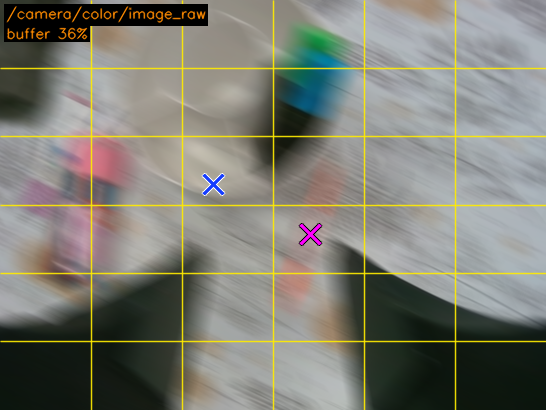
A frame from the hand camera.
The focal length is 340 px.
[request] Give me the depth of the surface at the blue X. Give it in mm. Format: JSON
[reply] {"answer_mm": 289}
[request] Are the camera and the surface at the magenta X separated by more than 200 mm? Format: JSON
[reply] {"answer": true}
